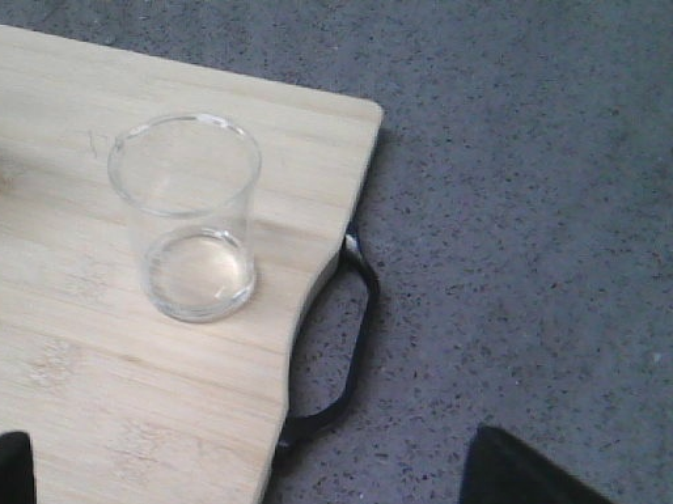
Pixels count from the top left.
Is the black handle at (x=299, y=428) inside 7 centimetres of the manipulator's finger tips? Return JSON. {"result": false}
